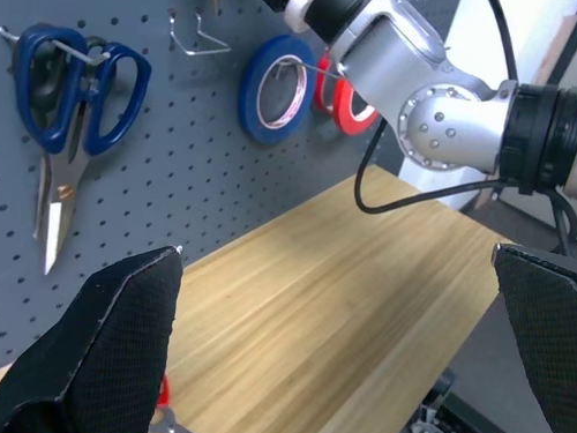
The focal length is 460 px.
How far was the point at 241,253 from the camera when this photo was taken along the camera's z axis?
21.98 inches

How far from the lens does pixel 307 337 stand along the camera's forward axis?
473 mm

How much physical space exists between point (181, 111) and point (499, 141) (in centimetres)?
25.7

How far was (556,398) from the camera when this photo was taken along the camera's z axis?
7.8 centimetres

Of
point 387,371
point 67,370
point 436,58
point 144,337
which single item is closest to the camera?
point 67,370

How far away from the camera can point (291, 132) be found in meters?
0.516

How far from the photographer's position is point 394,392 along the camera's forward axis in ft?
1.442

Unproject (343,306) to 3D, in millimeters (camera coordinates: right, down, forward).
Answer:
(62, 103, 517)

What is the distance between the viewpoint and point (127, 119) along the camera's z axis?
314mm

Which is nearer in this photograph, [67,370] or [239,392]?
[67,370]

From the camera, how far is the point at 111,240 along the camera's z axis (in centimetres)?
41.5

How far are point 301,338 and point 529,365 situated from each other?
0.397 meters

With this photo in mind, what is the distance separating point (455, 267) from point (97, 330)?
597mm

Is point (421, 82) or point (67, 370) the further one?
point (421, 82)

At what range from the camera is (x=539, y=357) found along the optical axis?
83mm

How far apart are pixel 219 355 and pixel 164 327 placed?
0.369 meters

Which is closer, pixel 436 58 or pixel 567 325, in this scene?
pixel 567 325

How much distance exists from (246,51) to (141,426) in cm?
38.6

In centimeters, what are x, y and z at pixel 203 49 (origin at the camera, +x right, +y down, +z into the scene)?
(-7.0, -13.8, 37.5)

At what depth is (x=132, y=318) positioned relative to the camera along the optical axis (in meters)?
0.076

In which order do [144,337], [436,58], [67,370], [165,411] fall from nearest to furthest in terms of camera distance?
[67,370]
[144,337]
[436,58]
[165,411]

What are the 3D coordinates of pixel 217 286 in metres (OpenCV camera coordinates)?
(-0.080, 0.079, 0.509)

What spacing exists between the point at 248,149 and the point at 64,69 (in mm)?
238
